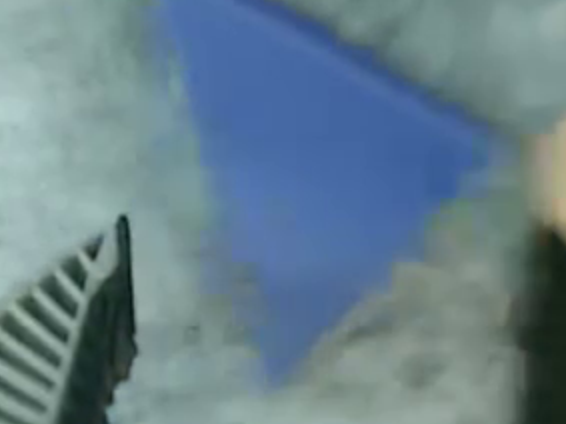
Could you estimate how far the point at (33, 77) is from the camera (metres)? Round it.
roughly 0.11 metres
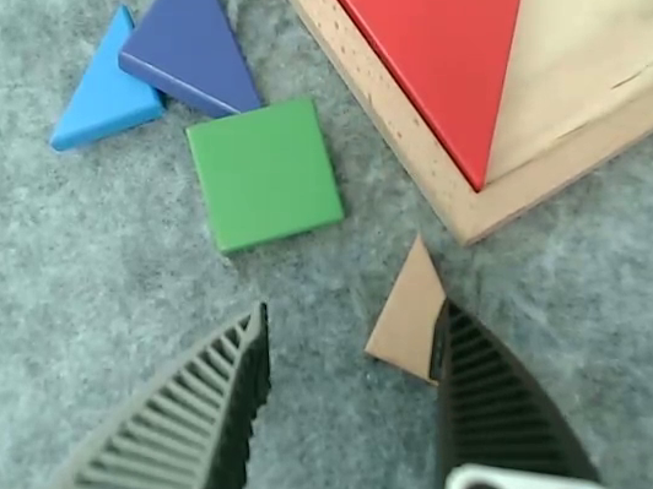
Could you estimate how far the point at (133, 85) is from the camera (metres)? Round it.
roughly 0.15 metres
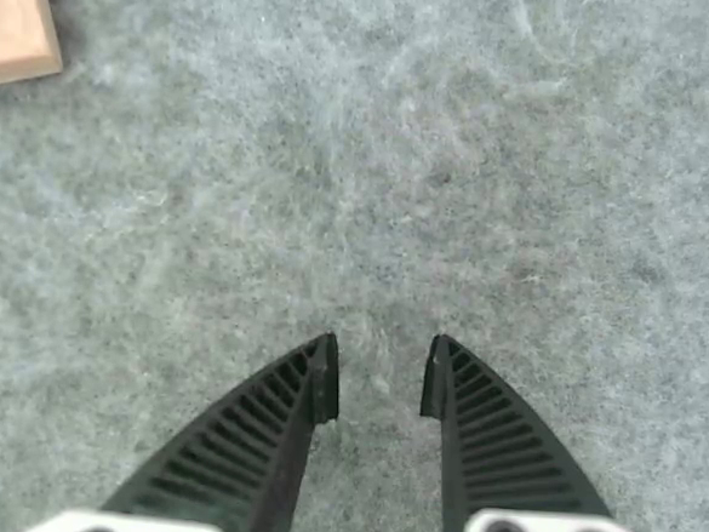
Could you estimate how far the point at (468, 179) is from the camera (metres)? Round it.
roughly 0.15 metres
